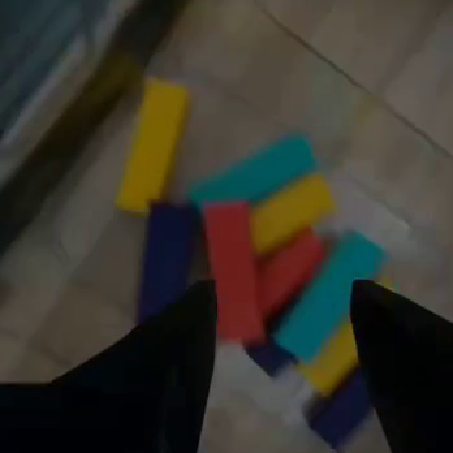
The red block at pixel (241, 328) has a width of 23 millimeters.
Taking its longest dimension, the red block at pixel (241, 328) measures about 73 millimeters.
At its longest, the yellow block at pixel (163, 109) measures roughly 74 millimeters.
